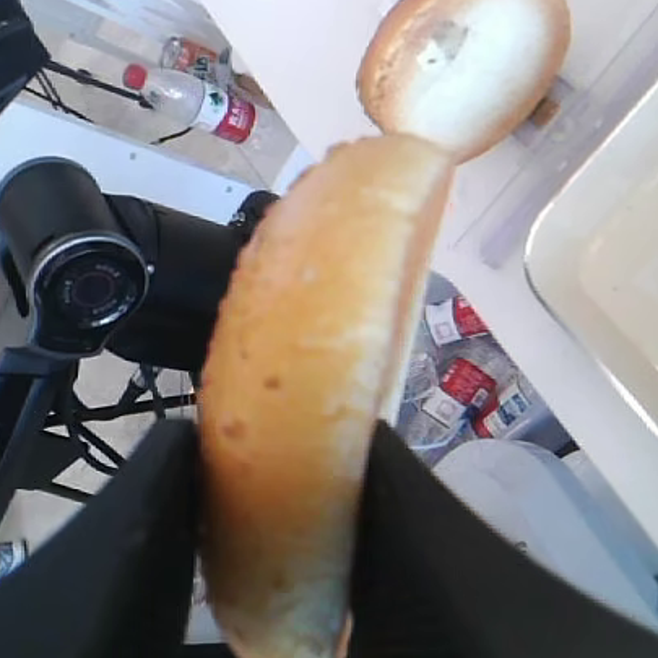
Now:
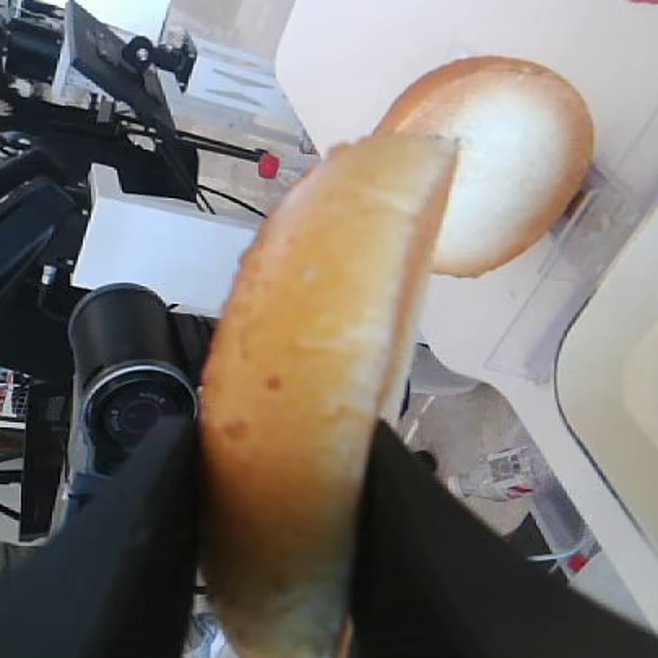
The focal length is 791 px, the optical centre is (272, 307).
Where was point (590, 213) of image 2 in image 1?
[554, 119]
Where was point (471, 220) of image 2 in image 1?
[458, 111]
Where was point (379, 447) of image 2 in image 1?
on the gripper
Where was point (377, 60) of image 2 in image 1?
out of view
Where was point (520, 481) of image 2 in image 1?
hidden
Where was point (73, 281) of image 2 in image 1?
out of view
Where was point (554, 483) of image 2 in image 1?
hidden
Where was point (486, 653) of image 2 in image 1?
on the gripper
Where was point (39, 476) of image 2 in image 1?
out of view
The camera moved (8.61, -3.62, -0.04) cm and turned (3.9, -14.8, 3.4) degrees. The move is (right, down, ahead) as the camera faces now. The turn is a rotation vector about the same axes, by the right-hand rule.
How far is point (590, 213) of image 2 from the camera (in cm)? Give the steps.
Same point in image 1: (554, 119)
Lens distortion: small
Corrected for the turn = (554, 119) rotated by (-3.9, 14.8, -3.4) degrees = (795, 129)
Disparity in x = 795 − 590 = 205 px
Pixels from centre = 795 − 272 = 523 px
Depth = (focal length × move right − pixels from centre × move ahead) / disparity = (791 × 8.61 − 523 × (-0.04)) / 205 = (6810.51 − (-20.92)) / 205 = 6831.43 / 205 = 33.3 cm
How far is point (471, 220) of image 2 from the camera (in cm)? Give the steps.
Same point in image 1: (458, 111)
Lens distortion: small
Corrected for the turn = (458, 111) rotated by (-3.9, 14.8, -3.4) degrees = (676, 133)
Disparity in x = 676 − 471 = 205 px
Pixels from centre = 676 − 272 = 404 px
Depth = (focal length × move right − pixels from centre × move ahead) / disparity = (791 × 8.61 − 404 × (-0.04)) / 205 = (6810.51 − (-16.16)) / 205 = 6826.67 / 205 = 33.3 cm
